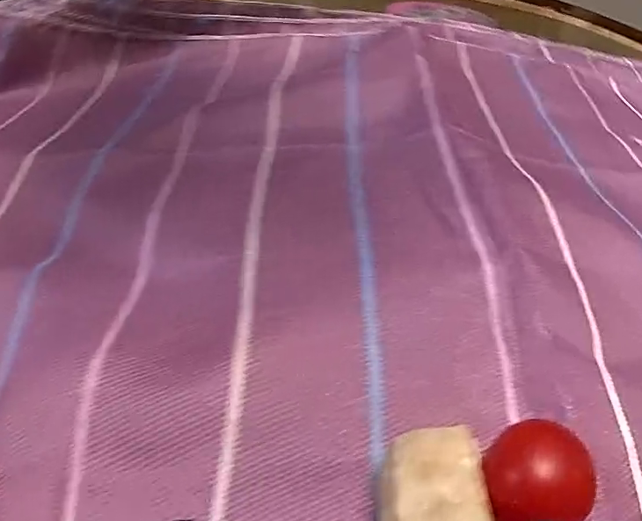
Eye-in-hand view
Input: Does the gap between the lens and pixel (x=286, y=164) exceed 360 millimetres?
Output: No.
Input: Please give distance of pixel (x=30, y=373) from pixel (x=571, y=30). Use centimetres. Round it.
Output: 61 centimetres.
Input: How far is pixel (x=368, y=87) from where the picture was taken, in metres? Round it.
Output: 0.30 metres.
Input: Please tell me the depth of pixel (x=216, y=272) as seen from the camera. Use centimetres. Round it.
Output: 20 centimetres.
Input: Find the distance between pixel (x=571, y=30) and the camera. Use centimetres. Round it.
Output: 53 centimetres.
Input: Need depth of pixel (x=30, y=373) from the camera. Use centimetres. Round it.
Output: 16 centimetres.
